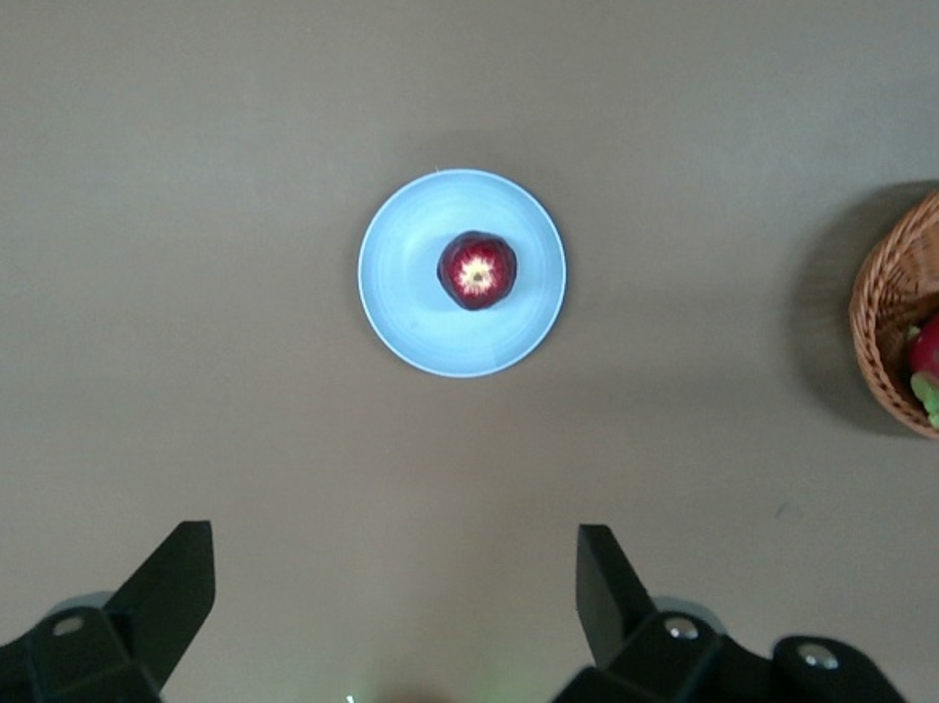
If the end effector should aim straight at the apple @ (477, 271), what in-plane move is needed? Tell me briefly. Move 0.047 meters right and 0.077 meters up.
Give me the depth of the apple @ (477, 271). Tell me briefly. I'd say 0.531 meters.
